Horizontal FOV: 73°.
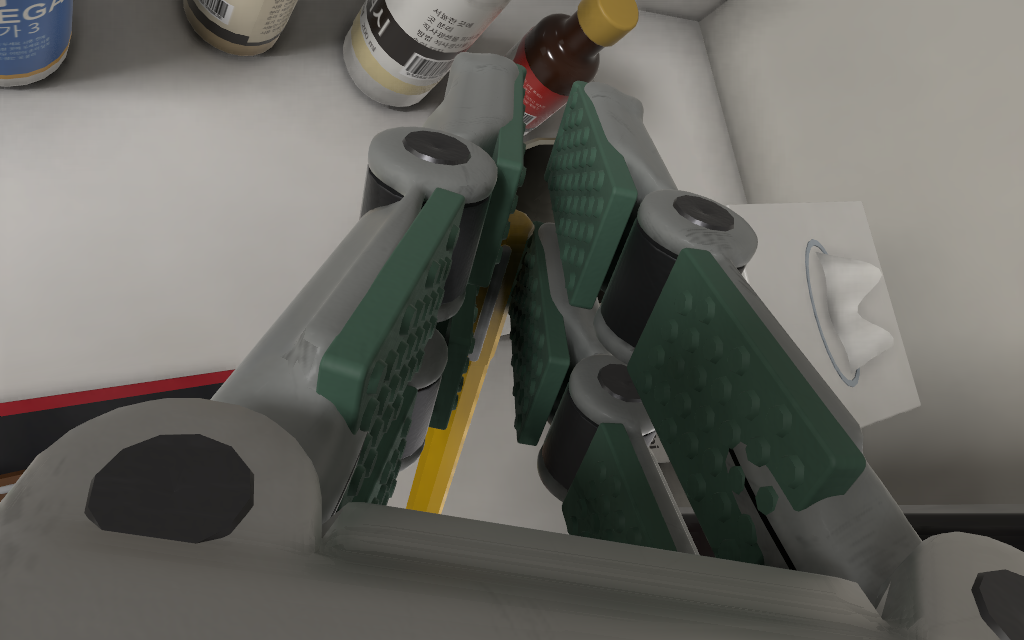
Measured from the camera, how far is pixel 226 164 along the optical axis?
0.317 m

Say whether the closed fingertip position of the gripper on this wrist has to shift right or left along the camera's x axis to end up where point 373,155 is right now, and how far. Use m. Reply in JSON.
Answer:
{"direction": "left", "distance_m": 0.017}

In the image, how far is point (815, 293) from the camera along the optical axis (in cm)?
32.4

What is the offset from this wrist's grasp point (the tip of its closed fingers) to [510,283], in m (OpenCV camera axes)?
(-0.001, 0.008, 0.017)

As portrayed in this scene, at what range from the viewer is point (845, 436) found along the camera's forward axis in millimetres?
61

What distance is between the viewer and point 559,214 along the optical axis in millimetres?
121

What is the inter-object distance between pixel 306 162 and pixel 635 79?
25.2 centimetres

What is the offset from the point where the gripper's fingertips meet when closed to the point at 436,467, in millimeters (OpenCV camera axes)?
(-20, 54, 49)

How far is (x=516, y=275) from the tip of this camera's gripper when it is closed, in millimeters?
19

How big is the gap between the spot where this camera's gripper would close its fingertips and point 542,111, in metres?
0.265

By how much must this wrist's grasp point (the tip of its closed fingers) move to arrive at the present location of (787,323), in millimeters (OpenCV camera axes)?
(121, 18, 180)

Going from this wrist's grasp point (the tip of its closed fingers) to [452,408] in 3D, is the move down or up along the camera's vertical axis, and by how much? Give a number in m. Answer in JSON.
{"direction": "down", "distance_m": 0.031}

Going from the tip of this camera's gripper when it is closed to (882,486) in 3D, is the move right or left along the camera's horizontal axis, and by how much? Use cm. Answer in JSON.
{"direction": "right", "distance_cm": 3.3}

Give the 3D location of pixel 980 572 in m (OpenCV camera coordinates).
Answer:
(0.034, 0.018, 0.050)

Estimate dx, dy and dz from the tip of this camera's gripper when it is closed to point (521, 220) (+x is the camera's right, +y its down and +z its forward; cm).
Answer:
(0.1, -0.4, 1.2)

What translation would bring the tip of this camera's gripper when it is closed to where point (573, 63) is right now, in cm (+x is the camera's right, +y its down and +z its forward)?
(3.0, -11.2, 21.7)

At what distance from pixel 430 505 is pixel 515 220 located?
86mm

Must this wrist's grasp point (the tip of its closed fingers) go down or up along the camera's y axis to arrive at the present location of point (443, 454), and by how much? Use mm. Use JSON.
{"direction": "down", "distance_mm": 50}

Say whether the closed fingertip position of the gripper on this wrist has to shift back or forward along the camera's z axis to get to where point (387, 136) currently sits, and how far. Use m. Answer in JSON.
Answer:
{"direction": "back", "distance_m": 0.044}
